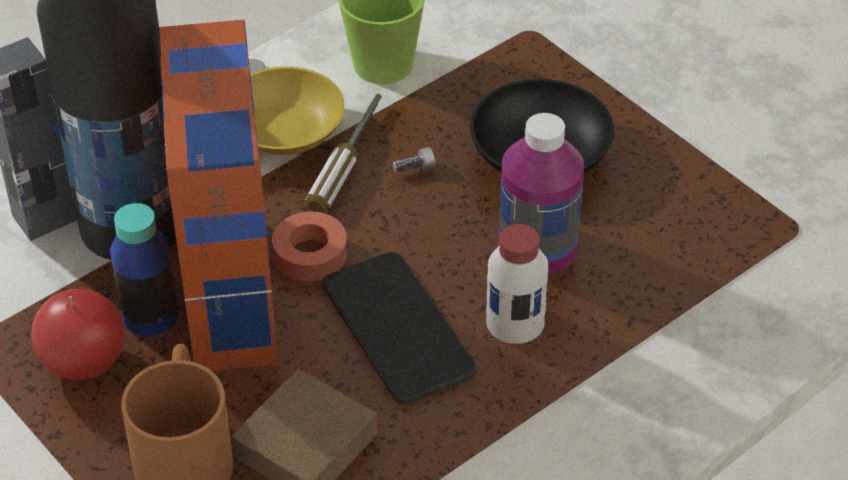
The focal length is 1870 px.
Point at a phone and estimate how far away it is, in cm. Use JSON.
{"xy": [399, 327], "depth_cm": 146.6}
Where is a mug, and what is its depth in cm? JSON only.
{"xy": [175, 413], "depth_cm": 138.9}
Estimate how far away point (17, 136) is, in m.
1.465
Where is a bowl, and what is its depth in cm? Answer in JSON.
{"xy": [534, 97], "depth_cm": 163.6}
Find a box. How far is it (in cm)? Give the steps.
Position in the image: (304, 431)
Edge pixels: (267, 399), (343, 470)
Size in pixels = √((343 - 267)² + (470 - 399)²) = 104 px
Actual size ≈ 7.9 cm
Distance from the camera = focal length × actual size / size in pixels = 1870 × 7.9 / 104 = 142.0 cm
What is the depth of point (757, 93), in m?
1.669
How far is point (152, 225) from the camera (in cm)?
140.4
